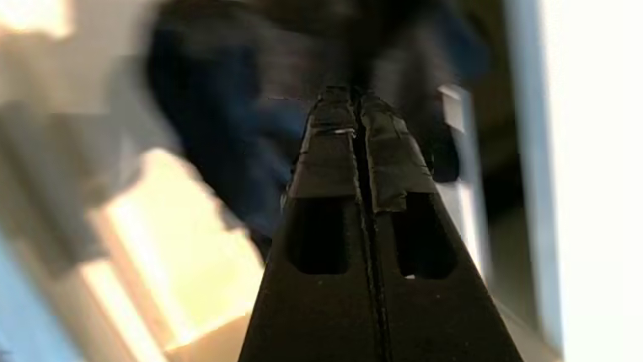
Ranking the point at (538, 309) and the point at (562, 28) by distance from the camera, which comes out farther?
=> The point at (538, 309).
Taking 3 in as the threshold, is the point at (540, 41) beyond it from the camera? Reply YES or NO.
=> YES.
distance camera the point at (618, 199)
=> Approx. 10.4 in.
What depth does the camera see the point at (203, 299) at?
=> Approx. 13.0 in.
